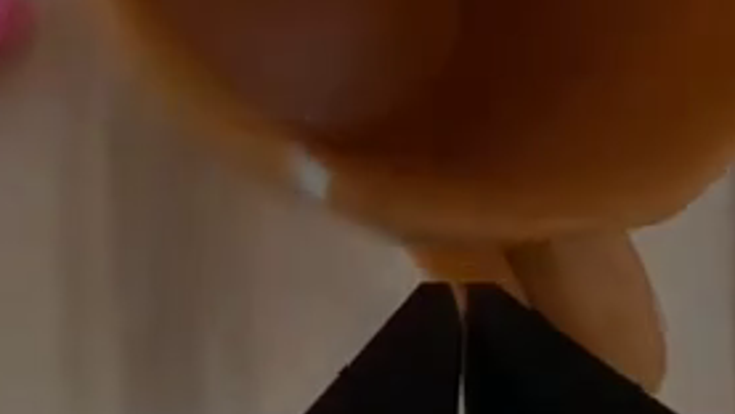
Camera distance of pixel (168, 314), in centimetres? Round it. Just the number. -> 17
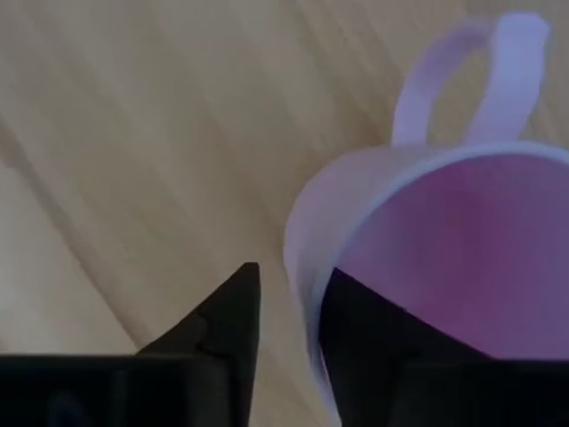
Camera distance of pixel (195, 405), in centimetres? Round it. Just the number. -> 4
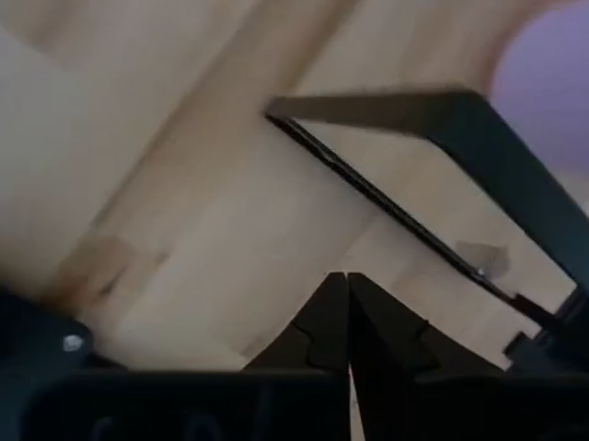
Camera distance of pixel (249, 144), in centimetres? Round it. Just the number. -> 24
